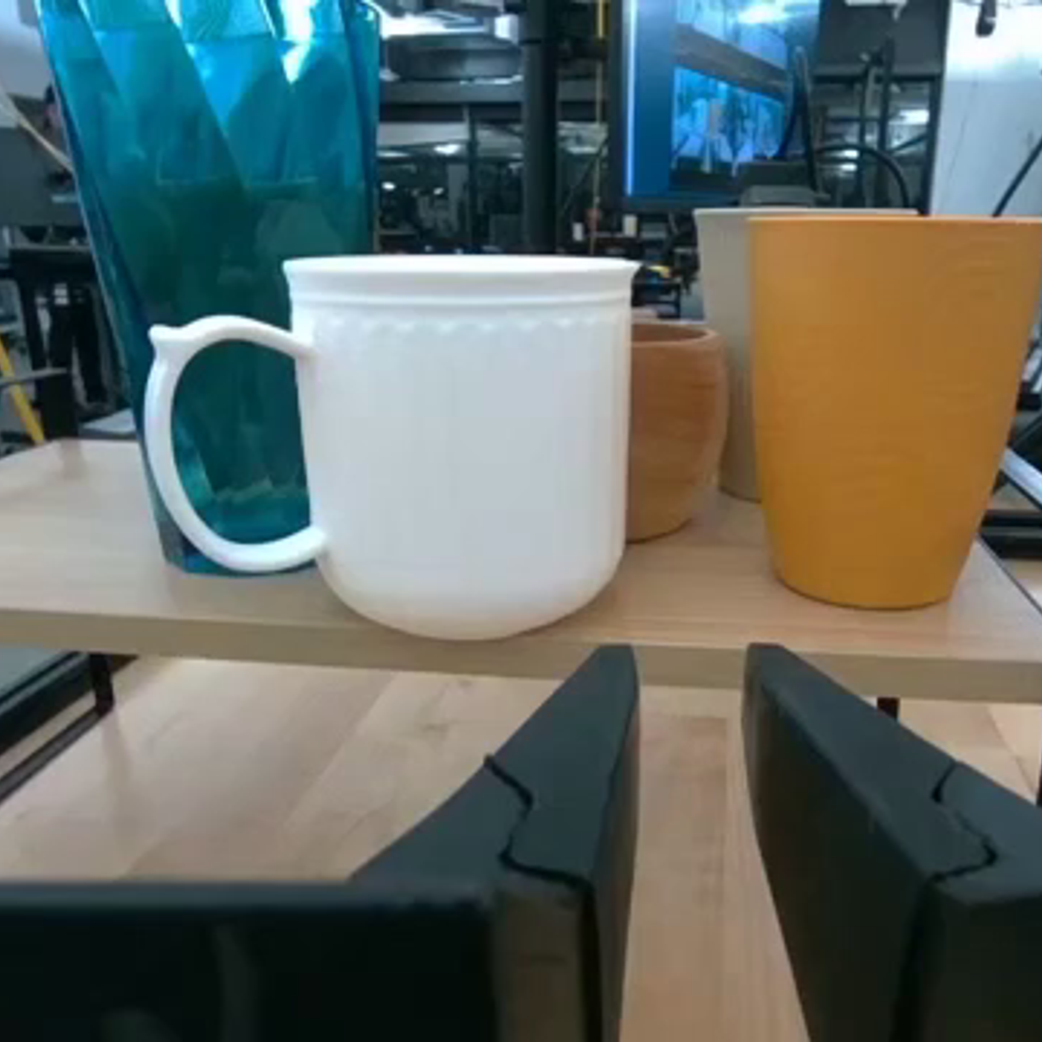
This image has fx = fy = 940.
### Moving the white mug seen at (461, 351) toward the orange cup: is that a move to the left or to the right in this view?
right

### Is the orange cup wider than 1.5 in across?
yes

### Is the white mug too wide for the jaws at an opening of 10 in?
no

